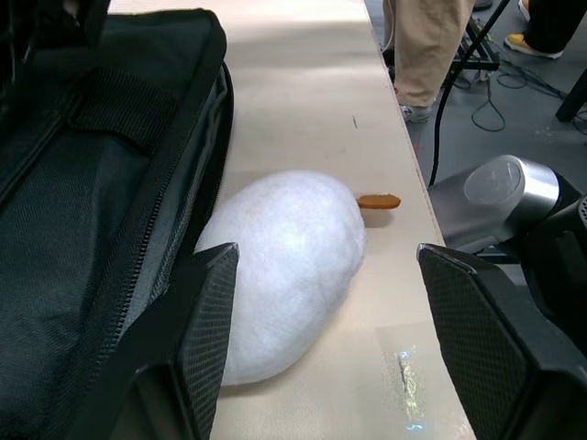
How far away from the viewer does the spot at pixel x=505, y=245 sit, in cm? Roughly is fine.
roughly 36 centimeters
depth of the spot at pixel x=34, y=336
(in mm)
roughly 100 millimeters
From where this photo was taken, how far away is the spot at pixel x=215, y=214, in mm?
roughly 147 millimeters
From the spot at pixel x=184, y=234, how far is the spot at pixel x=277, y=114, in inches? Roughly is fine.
roughly 5 inches
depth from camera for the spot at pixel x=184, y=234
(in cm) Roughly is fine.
roughly 15 centimeters
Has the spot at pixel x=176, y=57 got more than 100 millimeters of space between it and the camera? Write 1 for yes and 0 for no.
1
